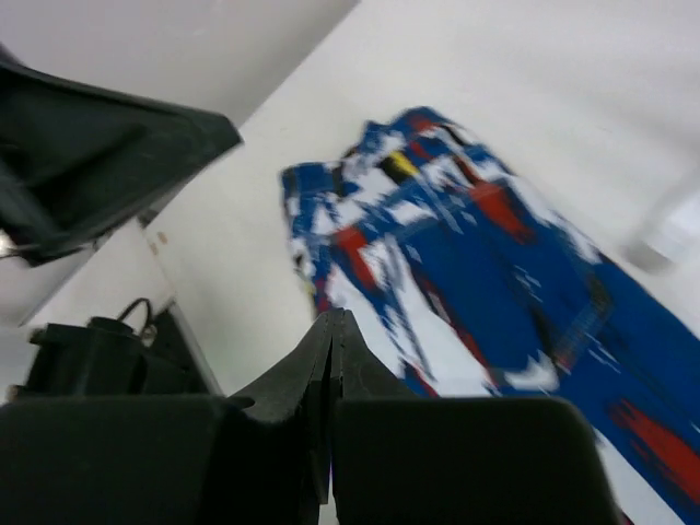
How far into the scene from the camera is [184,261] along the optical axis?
21.35 inches

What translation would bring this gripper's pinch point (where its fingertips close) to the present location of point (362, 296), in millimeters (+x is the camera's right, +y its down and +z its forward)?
(15, 9, 245)

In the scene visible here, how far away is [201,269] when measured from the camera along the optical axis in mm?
521

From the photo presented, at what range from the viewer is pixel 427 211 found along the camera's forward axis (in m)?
0.398

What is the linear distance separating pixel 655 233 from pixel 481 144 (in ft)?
0.542

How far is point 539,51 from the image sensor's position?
0.421 meters

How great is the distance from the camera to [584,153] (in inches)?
14.16

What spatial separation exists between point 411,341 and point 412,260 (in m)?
0.072

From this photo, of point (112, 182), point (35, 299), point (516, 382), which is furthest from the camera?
point (35, 299)

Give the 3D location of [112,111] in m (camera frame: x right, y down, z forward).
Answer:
(-0.092, -0.059, 0.163)

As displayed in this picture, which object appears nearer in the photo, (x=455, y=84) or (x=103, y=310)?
(x=455, y=84)

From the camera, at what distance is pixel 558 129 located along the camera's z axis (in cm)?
37.9

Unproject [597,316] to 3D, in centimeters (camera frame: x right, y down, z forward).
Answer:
(16.9, 3.5, 29.5)

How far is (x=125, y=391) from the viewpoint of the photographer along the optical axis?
14.38 inches

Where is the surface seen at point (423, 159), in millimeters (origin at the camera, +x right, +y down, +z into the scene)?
(71, -106, 429)

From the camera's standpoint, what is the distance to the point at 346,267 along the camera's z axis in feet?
1.366

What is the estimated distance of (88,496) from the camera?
29mm

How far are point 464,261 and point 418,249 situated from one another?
0.045 metres

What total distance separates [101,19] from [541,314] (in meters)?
0.554

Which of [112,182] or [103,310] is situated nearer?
[112,182]

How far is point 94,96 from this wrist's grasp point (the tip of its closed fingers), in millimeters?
124

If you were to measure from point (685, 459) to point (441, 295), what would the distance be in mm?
184

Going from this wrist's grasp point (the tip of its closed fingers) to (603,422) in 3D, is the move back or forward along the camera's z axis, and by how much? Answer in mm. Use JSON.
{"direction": "forward", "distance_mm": 121}

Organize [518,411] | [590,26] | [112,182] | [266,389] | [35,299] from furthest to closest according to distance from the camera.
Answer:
[35,299]
[590,26]
[112,182]
[266,389]
[518,411]

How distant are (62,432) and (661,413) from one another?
321 mm

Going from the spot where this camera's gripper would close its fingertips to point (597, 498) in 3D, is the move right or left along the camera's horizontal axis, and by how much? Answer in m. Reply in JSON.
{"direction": "right", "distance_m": 0.022}

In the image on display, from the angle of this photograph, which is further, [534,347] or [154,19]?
[154,19]
